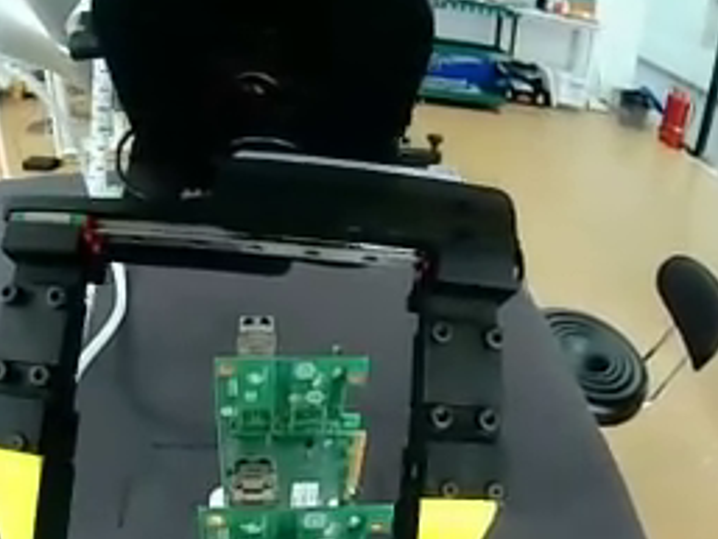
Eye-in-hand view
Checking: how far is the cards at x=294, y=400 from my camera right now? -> Roughly 248 mm
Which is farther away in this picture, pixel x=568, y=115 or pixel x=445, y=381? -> Pixel x=568, y=115
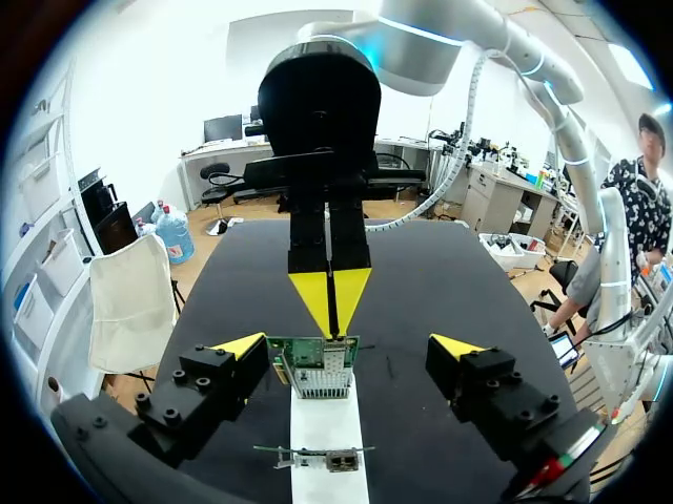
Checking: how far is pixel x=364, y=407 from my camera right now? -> Roughly 225 mm
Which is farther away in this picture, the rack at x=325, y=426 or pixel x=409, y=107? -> Pixel x=409, y=107
